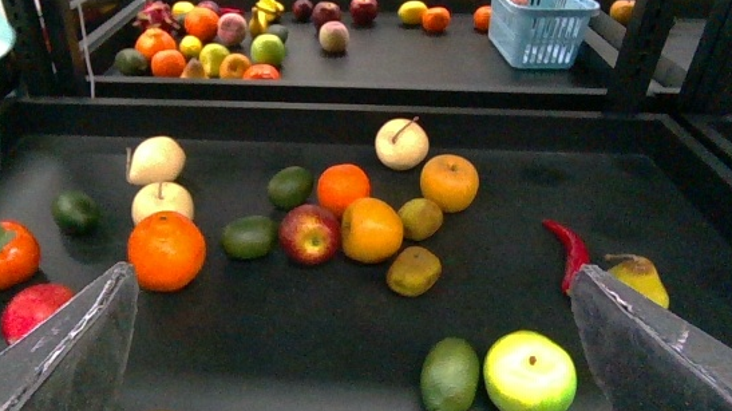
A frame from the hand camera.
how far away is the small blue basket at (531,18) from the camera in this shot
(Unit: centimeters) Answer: ~136.0 centimeters
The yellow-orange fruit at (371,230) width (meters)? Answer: ~0.083 meters
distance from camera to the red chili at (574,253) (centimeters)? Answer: ~71.0 centimeters
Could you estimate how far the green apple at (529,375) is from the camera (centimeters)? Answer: ~50.3 centimeters
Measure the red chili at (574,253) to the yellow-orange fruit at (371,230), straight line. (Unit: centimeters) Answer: ~27.8 centimeters
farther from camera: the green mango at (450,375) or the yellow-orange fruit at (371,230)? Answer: The yellow-orange fruit
